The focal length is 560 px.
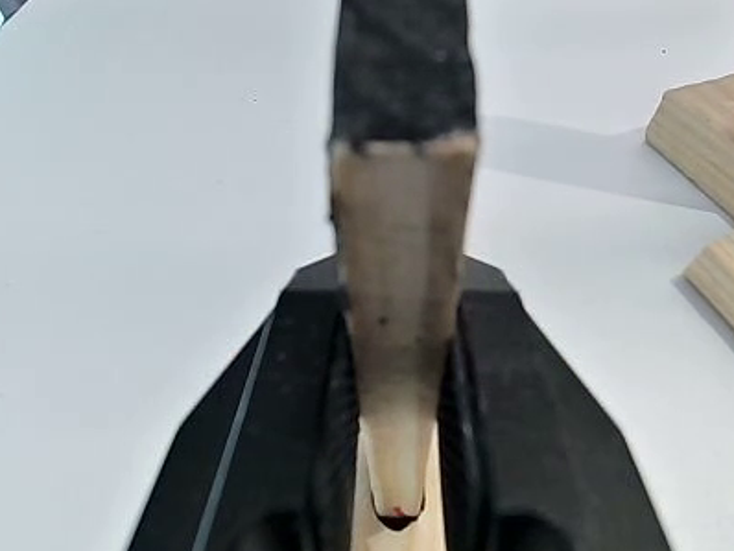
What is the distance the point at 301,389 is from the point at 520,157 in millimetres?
205

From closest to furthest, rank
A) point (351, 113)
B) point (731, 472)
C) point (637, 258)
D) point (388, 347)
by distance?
point (351, 113) < point (388, 347) < point (731, 472) < point (637, 258)

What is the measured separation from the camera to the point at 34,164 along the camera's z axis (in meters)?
0.270

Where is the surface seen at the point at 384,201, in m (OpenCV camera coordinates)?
(0.002, -0.007, 0.051)

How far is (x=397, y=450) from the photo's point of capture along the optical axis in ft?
0.307

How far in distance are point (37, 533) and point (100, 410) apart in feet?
0.118

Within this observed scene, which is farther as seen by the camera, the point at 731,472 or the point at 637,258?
the point at 637,258

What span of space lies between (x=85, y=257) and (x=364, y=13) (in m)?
0.208

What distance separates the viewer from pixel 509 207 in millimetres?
224

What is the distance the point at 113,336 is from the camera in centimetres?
20.1

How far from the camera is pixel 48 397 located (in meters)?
0.188

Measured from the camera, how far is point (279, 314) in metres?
0.075

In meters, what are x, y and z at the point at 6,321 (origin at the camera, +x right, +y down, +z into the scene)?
(-0.128, 0.016, 0.210)

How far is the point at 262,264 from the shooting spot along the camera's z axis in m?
0.216

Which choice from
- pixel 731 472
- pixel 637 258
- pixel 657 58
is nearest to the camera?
pixel 731 472

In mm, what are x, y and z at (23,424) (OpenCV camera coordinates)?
(-105, 46, 182)

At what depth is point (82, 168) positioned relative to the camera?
26.5 centimetres

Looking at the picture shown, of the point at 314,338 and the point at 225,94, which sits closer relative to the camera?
the point at 314,338

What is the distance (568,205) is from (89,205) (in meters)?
0.202

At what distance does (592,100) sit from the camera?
0.872 feet

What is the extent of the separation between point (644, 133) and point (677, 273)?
0.084 meters

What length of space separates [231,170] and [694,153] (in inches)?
7.78
